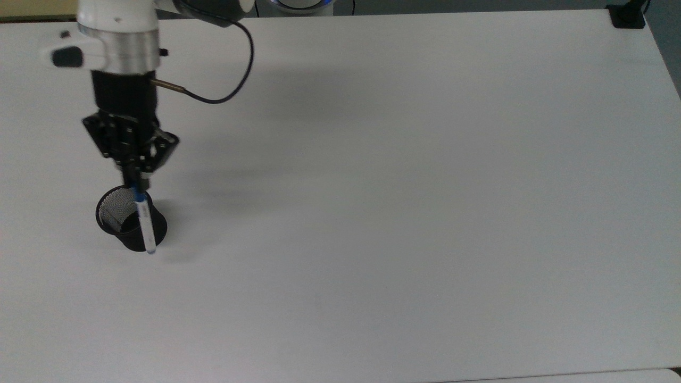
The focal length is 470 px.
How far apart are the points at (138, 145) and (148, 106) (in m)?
0.06
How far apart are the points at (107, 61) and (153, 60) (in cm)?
5.1
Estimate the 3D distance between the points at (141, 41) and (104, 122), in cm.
13.9
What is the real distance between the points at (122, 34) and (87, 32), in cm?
3.8
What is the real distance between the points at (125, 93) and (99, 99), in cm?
3.4
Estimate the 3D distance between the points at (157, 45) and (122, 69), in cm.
5.3
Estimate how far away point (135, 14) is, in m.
0.53
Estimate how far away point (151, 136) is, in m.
0.62
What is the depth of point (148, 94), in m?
0.59
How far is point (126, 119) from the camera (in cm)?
60.5
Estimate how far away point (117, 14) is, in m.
0.51
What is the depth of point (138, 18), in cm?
52.7
